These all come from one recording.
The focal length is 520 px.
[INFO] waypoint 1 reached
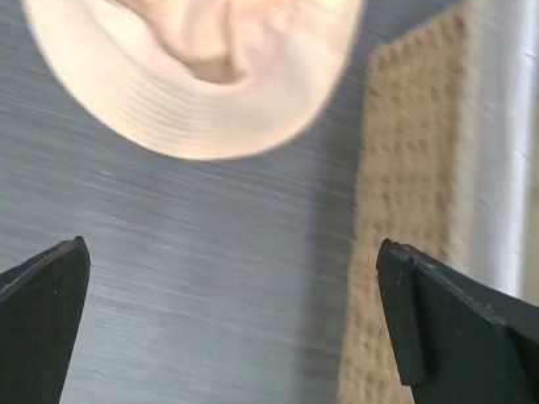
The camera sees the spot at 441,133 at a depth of 29.9 centimeters.
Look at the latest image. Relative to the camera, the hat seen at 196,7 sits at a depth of 36.0 centimeters.
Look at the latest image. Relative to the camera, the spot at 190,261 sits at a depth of 39.1 centimeters.
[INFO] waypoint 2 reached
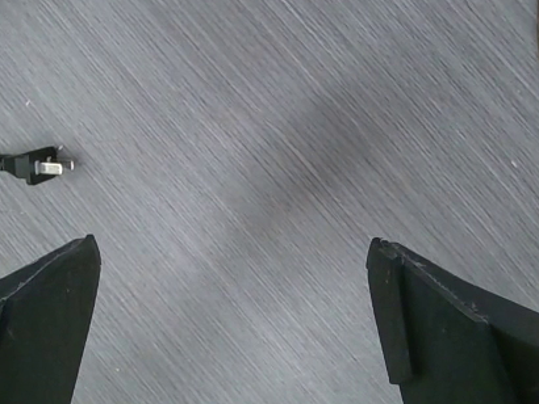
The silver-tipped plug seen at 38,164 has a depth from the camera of 29.7 centimeters.
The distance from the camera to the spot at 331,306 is 31.1 centimeters.
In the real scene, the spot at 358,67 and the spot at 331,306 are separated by 14.1 centimeters, point to point.
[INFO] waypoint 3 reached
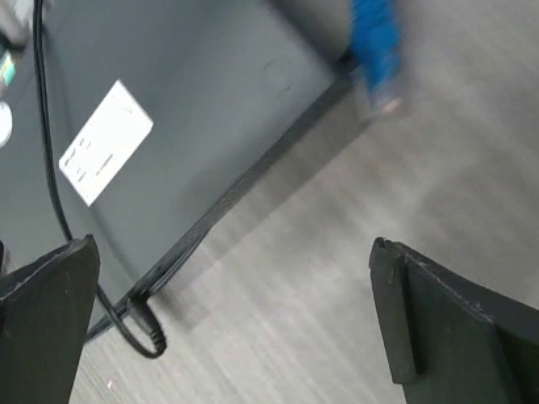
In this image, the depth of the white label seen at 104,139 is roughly 18.9 centimeters.
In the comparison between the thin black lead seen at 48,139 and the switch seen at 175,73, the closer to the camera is the switch.
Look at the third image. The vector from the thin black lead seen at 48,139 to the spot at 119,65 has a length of 4.6 centimeters.
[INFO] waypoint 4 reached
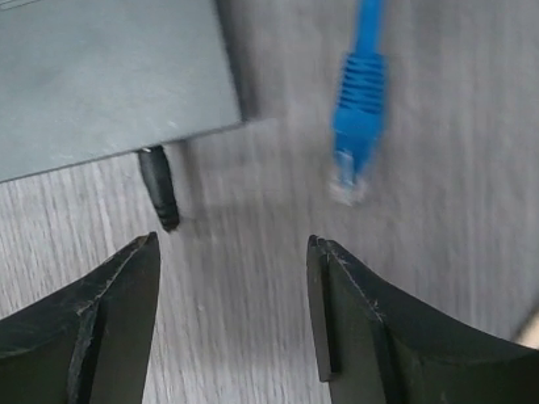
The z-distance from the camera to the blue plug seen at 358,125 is 14.5 centimeters.
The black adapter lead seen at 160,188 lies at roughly 14.7 centimeters from the camera.
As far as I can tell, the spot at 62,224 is 17.4 centimeters from the camera.
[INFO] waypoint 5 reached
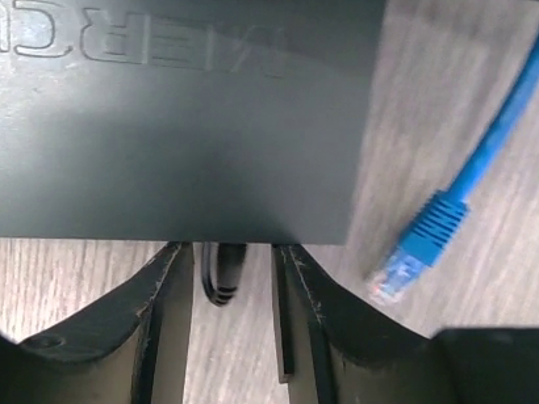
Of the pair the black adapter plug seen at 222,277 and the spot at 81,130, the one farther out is the black adapter plug seen at 222,277.
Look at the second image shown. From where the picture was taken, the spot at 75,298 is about 12.8 centimeters away.
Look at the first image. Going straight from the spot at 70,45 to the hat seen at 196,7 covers 9.5 centimeters.
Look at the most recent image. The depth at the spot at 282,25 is 12.2 centimeters.
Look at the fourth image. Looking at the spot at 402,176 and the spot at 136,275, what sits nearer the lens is the spot at 136,275.
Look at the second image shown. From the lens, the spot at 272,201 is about 30.7 centimeters away.
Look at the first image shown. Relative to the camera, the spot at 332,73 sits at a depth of 41.2 centimeters.
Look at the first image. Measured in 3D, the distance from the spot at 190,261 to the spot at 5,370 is 29.5 centimeters.
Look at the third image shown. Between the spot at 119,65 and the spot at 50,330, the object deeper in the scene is the spot at 119,65.
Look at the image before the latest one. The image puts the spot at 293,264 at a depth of 17.4 centimeters.
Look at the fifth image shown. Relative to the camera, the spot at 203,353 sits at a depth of 18.3 centimeters.
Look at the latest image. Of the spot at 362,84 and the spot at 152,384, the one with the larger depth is the spot at 362,84.
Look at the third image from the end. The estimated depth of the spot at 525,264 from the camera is 16.7 centimeters.
